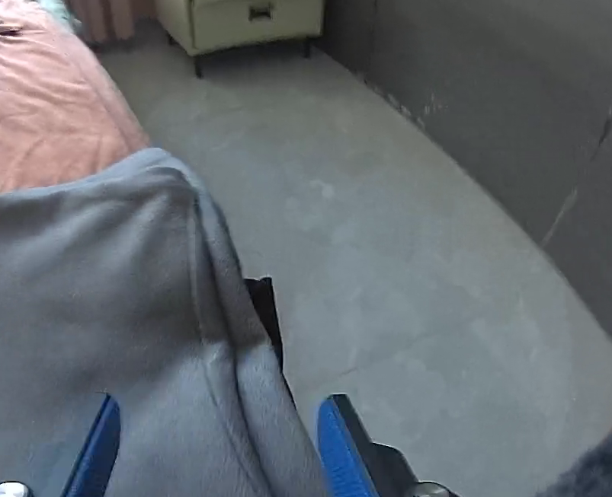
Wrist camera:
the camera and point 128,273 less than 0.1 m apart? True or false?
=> False
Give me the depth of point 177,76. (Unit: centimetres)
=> 145.4 cm
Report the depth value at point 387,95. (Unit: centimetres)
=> 149.3 cm
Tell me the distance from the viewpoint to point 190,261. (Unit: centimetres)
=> 23.0 cm
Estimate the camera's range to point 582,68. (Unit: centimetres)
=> 88.2 cm
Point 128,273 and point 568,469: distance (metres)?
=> 0.880 m
